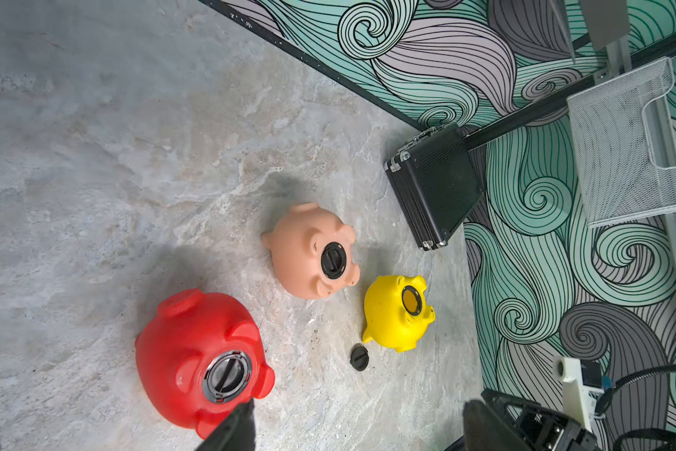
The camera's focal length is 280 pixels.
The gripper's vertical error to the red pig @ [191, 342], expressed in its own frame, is 7.7 cm down.
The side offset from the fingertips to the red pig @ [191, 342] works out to 13.8 cm to the left.
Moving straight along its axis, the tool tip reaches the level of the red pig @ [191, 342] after 11.1 cm.
